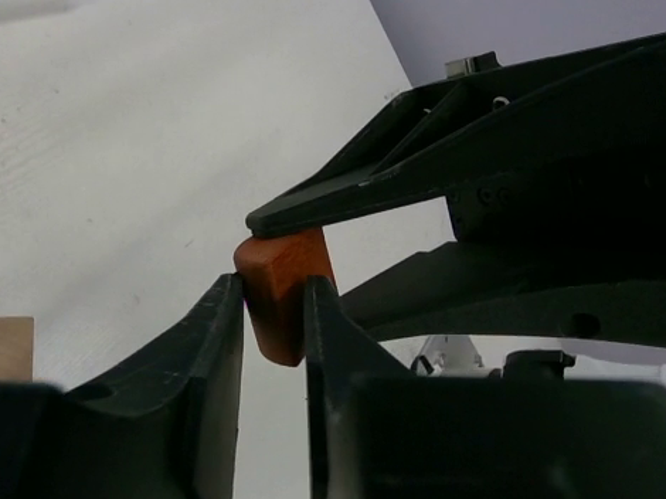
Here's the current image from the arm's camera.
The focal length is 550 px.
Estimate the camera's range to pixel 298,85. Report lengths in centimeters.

Roughly 56.9 centimetres.

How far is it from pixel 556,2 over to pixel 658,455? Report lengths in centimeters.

Looks like 67.1 centimetres.

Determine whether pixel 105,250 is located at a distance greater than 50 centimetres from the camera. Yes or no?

No.

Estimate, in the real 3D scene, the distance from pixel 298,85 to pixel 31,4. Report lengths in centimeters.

Around 26.8 centimetres.

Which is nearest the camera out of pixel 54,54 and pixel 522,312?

Pixel 522,312 is in front.

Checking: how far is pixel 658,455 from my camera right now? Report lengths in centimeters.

Roughly 3.1 centimetres.

